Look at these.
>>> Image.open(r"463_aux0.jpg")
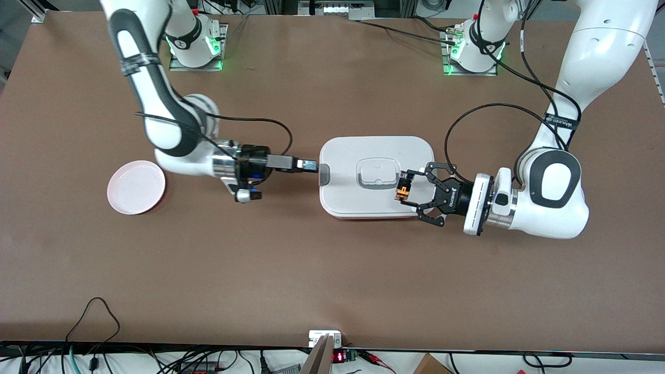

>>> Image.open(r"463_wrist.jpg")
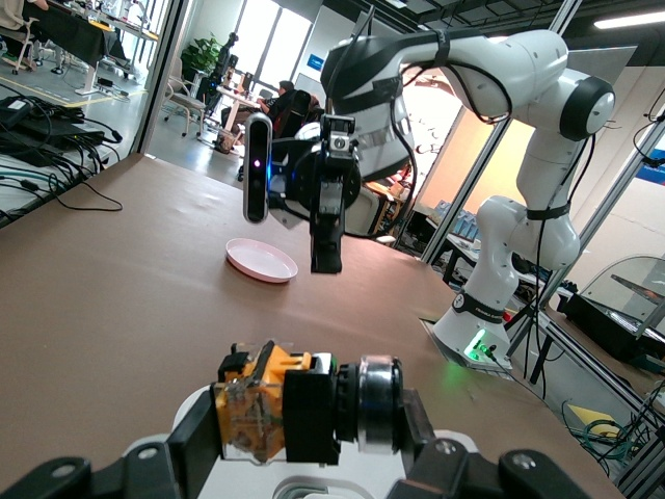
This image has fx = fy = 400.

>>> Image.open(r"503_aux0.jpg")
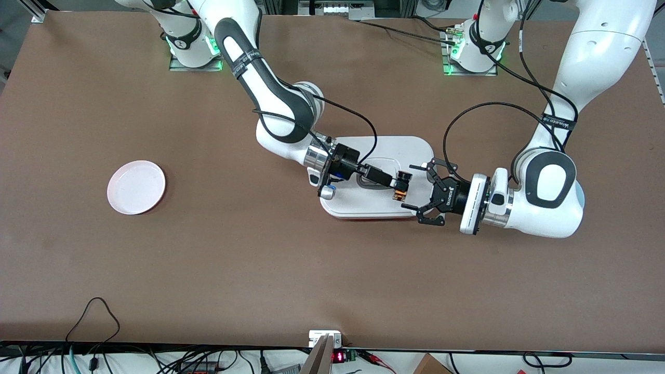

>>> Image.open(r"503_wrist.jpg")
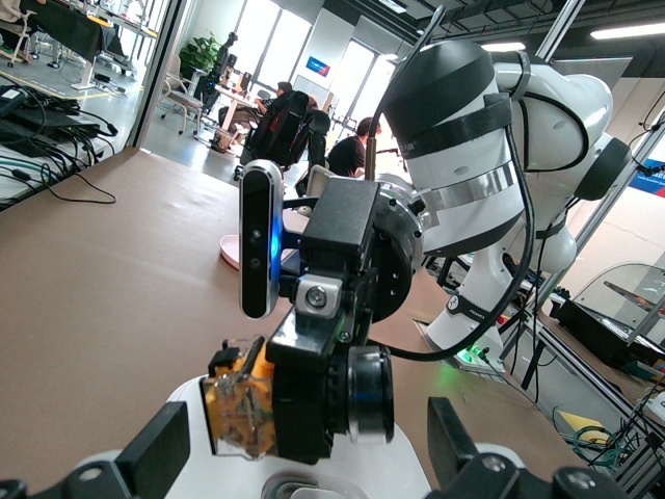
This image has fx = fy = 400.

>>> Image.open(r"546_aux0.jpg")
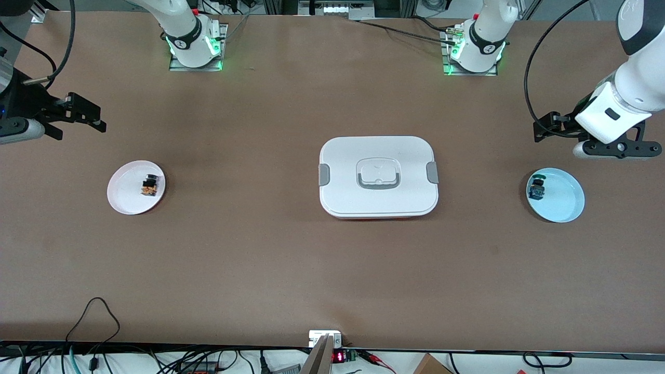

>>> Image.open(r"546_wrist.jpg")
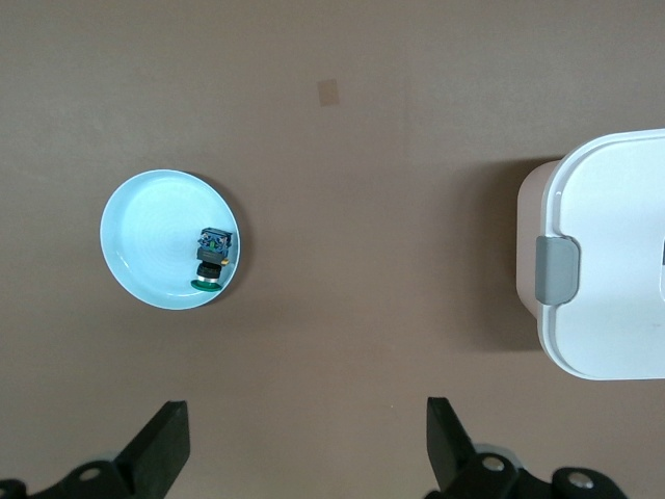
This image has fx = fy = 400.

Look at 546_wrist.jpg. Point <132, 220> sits 535 millimeters from the camera.
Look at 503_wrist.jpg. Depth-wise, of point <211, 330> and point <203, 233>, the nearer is point <211, 330>.
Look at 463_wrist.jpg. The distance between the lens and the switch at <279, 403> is 140 millimeters.
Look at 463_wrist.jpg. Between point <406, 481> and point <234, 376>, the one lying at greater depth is point <234, 376>.
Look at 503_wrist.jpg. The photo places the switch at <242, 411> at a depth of 175 millimeters.
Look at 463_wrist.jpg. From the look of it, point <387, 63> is 483 millimeters from the camera.
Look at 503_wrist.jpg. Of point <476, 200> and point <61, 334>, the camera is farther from point <61, 334>.
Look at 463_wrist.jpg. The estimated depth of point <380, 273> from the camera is 1344 millimeters.
